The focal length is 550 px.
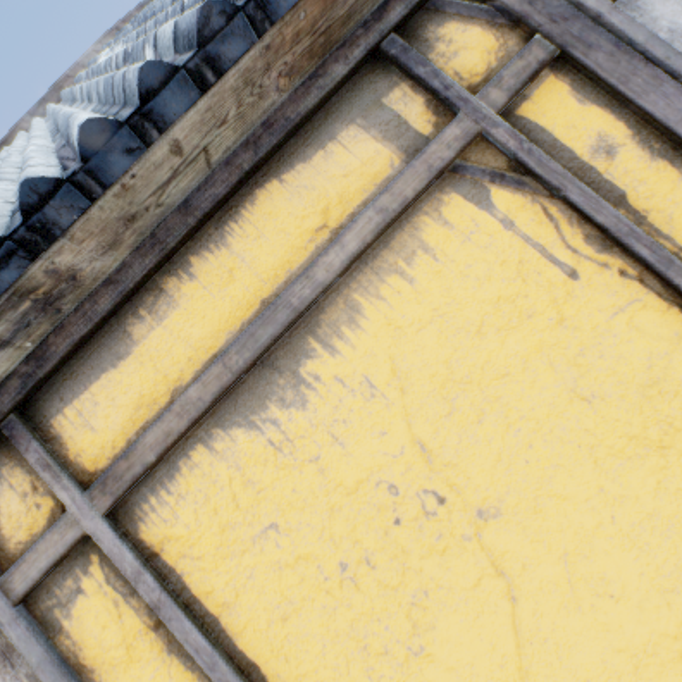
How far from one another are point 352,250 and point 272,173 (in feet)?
1.26

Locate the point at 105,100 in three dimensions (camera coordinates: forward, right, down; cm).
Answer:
(173, -80, -81)

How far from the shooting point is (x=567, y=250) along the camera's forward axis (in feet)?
5.91

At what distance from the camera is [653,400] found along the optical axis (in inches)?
69.4

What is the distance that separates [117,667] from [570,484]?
4.77 feet

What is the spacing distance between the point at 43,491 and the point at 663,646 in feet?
6.11

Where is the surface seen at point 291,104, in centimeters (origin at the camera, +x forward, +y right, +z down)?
(178, -17, -80)

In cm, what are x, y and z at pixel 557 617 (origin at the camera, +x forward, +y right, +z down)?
(170, 59, 77)

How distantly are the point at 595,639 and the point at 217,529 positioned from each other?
111 cm

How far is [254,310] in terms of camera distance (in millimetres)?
1767

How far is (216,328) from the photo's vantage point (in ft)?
5.77

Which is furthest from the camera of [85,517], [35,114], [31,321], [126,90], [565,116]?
[35,114]

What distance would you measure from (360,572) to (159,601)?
0.61m

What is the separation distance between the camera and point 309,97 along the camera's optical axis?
1787mm

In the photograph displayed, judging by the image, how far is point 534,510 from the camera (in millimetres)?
1729

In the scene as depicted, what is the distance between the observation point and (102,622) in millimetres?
1672

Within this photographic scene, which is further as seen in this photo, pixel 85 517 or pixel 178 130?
pixel 85 517

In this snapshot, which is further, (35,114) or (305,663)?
(35,114)

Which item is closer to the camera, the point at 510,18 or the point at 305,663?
the point at 305,663

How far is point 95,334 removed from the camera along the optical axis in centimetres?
175

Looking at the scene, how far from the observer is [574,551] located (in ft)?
5.65

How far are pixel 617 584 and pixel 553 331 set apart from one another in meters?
0.73

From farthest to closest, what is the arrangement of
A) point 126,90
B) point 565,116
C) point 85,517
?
point 565,116, point 85,517, point 126,90
